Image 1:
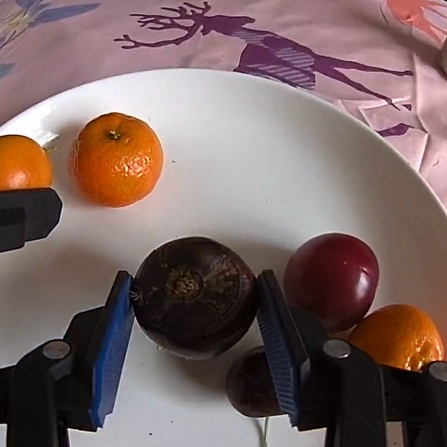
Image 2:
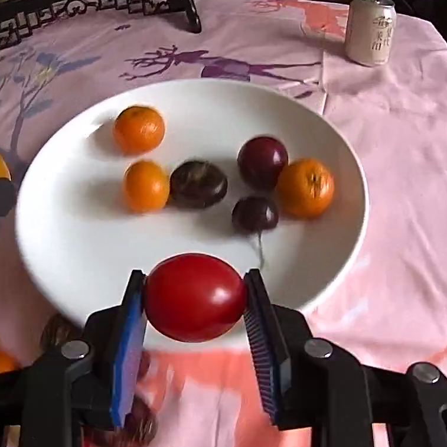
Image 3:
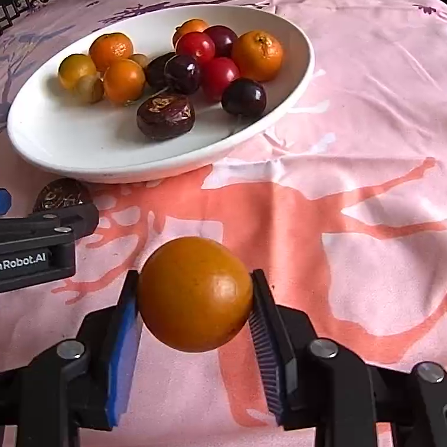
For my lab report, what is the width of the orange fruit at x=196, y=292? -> about 0.04 metres
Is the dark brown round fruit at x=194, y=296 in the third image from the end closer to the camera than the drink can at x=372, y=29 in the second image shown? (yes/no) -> yes
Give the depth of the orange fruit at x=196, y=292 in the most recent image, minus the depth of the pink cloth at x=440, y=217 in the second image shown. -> -0.15 metres
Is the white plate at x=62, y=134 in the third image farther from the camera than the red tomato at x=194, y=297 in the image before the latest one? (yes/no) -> yes
